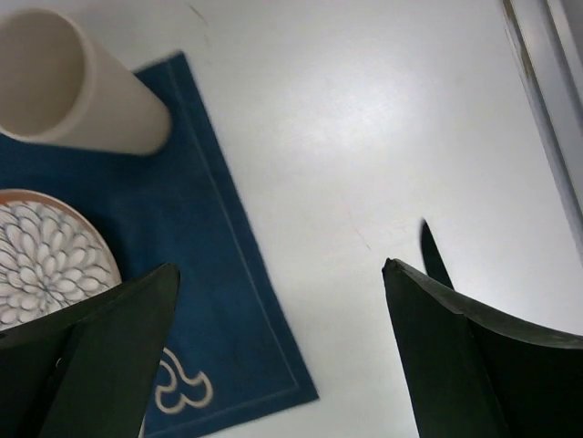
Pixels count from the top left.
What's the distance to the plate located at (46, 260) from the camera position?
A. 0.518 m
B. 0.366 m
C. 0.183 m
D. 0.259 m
B. 0.366 m
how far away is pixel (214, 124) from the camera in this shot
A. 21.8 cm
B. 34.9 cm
B. 34.9 cm
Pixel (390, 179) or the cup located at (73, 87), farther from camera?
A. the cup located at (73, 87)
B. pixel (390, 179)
B. pixel (390, 179)
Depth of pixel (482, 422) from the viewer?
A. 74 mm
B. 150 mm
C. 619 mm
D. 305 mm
A. 74 mm
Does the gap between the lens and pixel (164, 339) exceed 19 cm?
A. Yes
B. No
B. No
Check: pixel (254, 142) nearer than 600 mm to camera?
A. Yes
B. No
A. Yes
